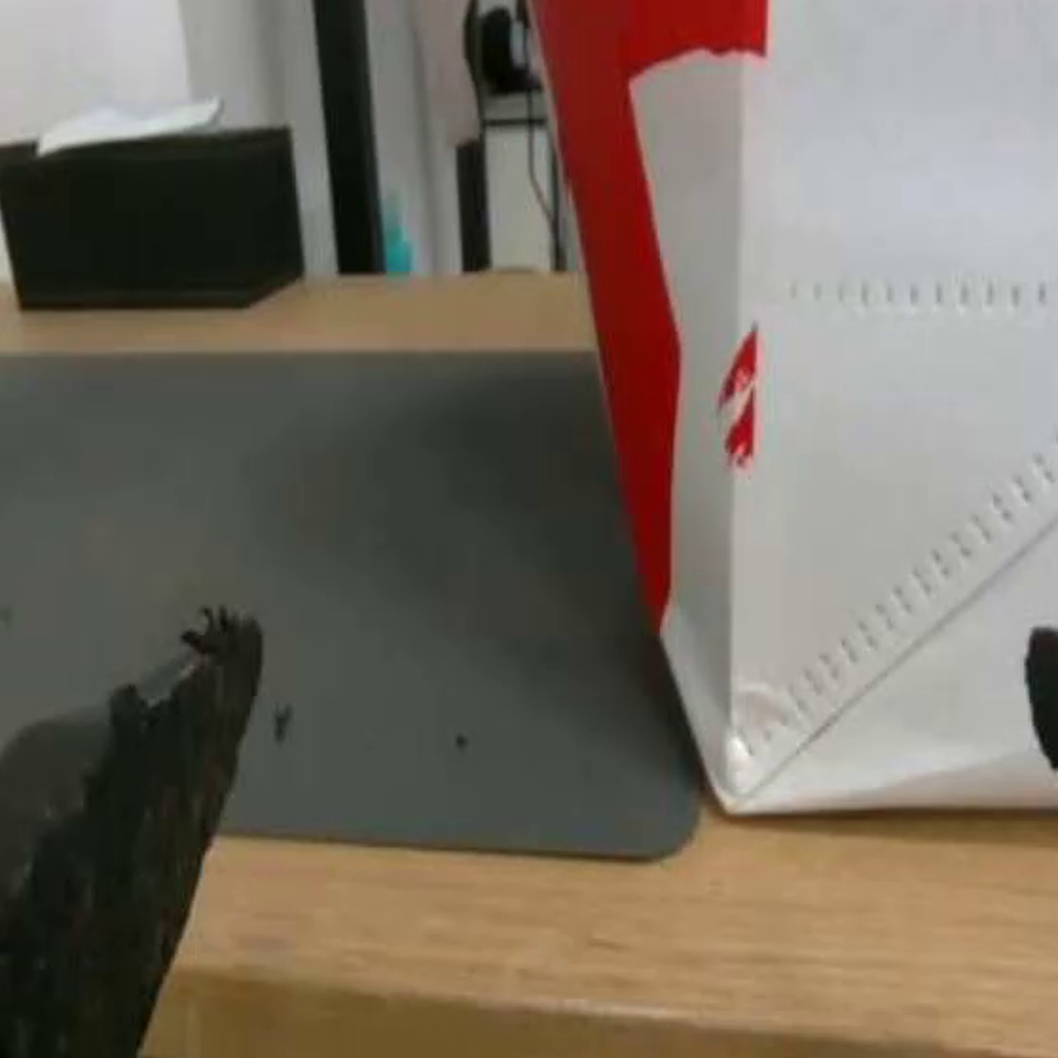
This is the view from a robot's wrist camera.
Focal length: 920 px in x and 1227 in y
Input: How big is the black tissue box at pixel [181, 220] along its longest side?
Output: 22.8 cm.
